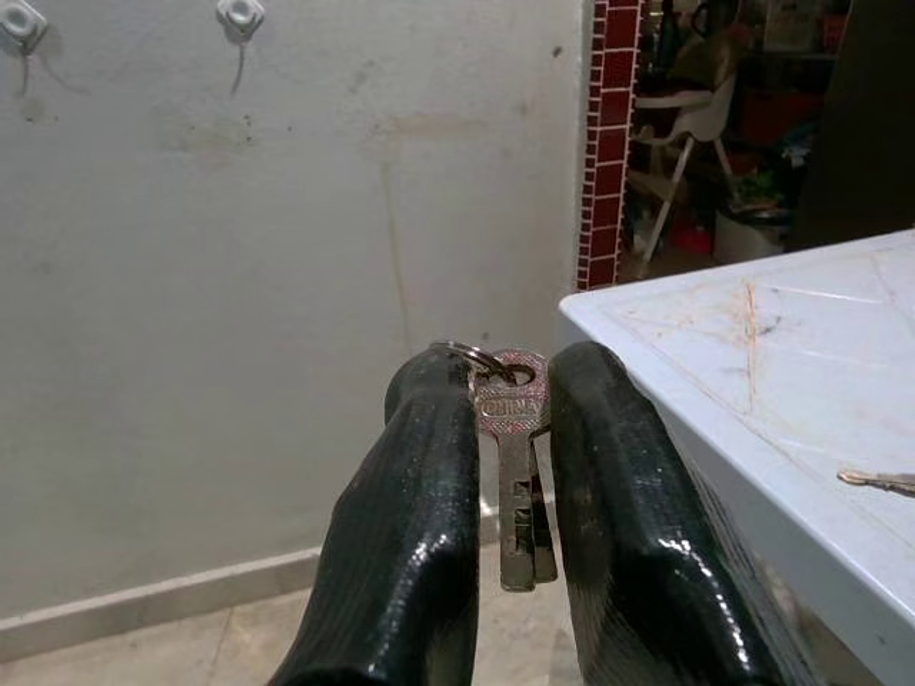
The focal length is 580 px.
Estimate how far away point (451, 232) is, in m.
0.886
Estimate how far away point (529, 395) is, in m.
0.101
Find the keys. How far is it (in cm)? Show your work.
Position in the image: (513, 472)
Edge pixels: (507, 350), (519, 590)
Size in the image = √((519 - 507)² + (590 - 350)²) = 240 px
True size ≈ 4.1 cm
Distance = focal length × true size / size in the image = 580 × 4.1 / 240 = 9.9 cm
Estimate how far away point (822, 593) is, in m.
0.271
